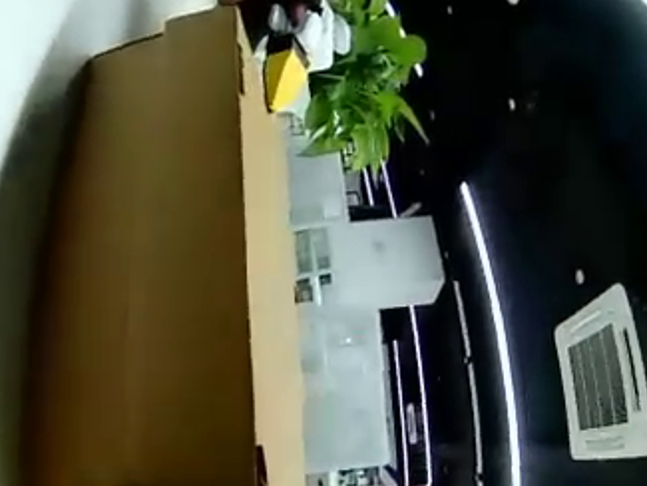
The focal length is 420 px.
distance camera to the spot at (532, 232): 340 cm
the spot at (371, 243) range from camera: 566 cm
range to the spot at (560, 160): 289 cm
